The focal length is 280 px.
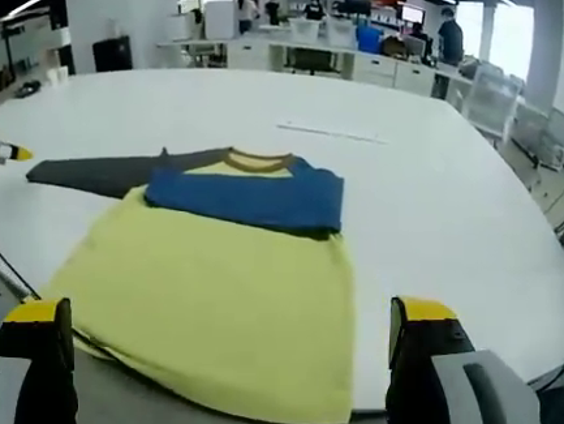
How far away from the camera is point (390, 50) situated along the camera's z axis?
6.760ft

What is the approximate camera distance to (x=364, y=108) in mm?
818

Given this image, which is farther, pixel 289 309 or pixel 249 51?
pixel 249 51

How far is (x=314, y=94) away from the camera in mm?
886

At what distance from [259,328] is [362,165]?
15.60 inches

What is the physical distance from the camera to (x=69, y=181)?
413 millimetres

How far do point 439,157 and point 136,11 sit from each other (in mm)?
2970

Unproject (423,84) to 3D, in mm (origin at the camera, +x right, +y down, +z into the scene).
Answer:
(1359, -1094, 2096)

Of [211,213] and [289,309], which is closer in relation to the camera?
[289,309]

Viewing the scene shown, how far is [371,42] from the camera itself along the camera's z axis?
2083 millimetres

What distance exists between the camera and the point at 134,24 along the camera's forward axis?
2023mm

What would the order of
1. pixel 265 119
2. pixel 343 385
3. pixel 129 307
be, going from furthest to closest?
pixel 265 119 → pixel 129 307 → pixel 343 385

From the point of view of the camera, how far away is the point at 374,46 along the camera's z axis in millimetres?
2096

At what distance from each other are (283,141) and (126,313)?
0.47 meters

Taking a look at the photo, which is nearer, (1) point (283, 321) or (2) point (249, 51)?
(1) point (283, 321)

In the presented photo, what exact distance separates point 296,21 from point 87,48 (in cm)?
232.5

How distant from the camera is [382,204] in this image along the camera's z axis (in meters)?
0.45

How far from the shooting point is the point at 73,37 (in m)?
2.01

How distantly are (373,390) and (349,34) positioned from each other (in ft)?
8.59

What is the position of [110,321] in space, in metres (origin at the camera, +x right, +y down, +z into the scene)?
(-0.176, 0.125, 0.238)

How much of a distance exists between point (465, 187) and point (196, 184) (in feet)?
1.85

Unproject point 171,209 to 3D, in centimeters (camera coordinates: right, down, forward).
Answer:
(-16.4, -0.2, 38.9)

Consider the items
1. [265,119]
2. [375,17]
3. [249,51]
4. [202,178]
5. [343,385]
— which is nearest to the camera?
[343,385]
